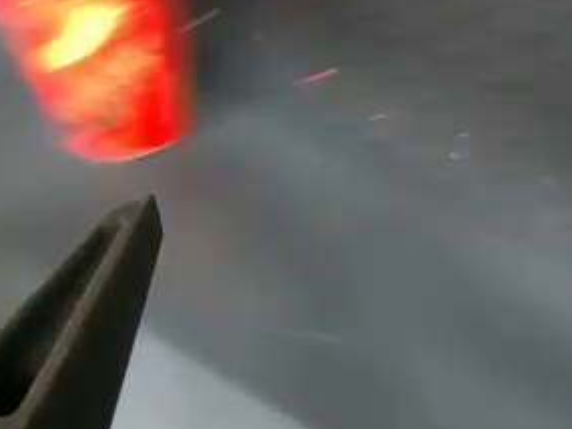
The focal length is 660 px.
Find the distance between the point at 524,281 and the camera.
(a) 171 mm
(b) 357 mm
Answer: b
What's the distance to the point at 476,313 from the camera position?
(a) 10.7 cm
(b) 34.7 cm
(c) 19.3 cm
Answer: b
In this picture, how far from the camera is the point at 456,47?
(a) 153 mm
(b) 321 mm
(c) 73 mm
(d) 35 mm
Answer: b
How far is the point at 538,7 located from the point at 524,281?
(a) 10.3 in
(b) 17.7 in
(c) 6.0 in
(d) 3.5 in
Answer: c
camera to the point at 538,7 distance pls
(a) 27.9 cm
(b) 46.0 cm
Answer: a
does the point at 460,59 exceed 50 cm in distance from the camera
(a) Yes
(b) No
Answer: b
